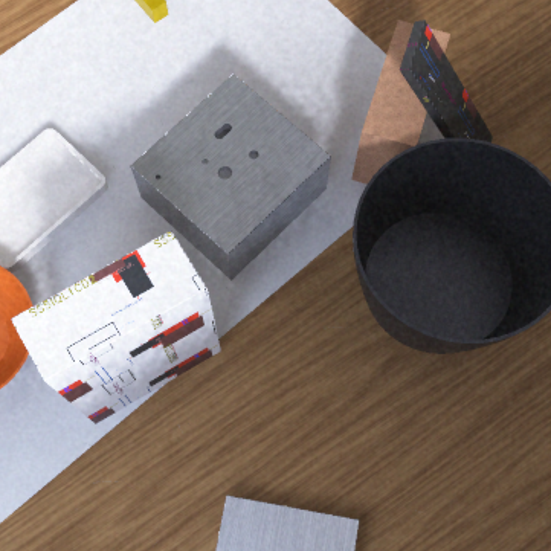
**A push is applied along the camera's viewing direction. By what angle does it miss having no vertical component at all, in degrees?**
Roughly 70 degrees

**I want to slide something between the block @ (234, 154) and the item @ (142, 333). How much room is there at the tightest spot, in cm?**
Roughly 4cm

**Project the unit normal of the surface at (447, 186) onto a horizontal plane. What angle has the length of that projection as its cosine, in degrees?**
Roughly 12 degrees

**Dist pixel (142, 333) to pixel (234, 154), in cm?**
Roughly 20cm

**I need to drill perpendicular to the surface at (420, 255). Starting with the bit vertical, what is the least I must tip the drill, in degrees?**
Roughly 0 degrees

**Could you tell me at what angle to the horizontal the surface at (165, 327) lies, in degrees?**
Roughly 90 degrees

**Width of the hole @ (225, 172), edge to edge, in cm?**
Roughly 1cm

